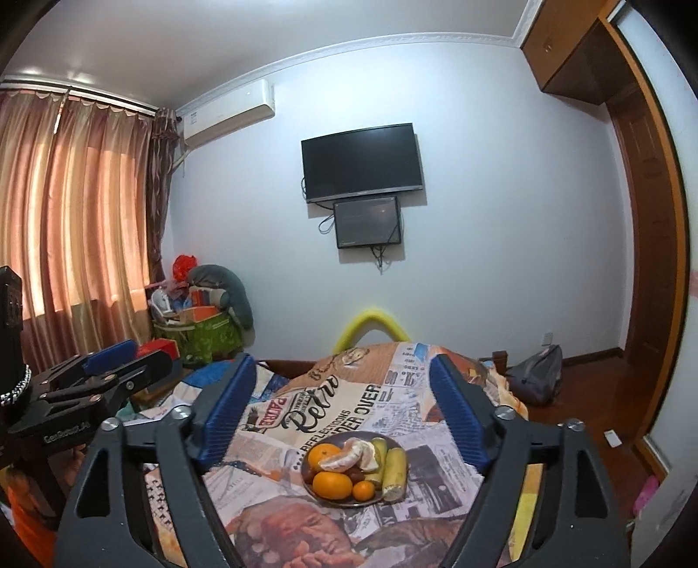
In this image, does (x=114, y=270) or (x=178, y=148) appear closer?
(x=114, y=270)

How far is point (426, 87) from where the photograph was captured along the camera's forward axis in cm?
136.9

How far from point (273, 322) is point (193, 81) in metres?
2.119

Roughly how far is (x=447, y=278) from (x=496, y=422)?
1.630 metres

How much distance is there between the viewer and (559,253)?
4.434 feet

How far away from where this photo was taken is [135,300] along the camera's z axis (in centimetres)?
152.6

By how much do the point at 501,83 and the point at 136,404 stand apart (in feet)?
9.485

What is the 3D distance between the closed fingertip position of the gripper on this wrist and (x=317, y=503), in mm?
382

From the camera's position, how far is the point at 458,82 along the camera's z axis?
1302 mm

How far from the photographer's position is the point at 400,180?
4.854 ft

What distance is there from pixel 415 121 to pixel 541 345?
1741 millimetres

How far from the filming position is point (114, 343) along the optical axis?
135.6 centimetres

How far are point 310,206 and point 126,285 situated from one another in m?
1.427

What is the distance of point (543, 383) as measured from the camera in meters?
1.132

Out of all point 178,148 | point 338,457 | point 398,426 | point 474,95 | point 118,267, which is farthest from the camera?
point 178,148

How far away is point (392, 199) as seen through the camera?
150.1 cm

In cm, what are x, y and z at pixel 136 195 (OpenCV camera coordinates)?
(-163.6, -75.4, 160.1)

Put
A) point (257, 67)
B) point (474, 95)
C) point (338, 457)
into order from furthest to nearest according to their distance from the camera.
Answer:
1. point (257, 67)
2. point (474, 95)
3. point (338, 457)

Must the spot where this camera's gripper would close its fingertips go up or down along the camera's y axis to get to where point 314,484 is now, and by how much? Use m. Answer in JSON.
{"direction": "down", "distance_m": 0.272}

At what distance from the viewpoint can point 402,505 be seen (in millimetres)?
314

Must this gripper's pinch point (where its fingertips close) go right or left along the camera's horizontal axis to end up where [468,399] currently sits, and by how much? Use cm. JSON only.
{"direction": "right", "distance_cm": 4.5}

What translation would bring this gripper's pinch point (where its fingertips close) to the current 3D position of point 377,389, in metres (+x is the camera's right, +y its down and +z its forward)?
(0.102, 0.247, 0.605)

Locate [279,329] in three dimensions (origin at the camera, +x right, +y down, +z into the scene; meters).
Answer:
(-0.441, 0.285, 1.905)

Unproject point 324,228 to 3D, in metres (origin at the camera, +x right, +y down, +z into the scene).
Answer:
(-0.107, -0.397, 1.710)

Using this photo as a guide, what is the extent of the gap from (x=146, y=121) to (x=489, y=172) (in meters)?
2.766

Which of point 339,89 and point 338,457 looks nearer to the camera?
point 338,457
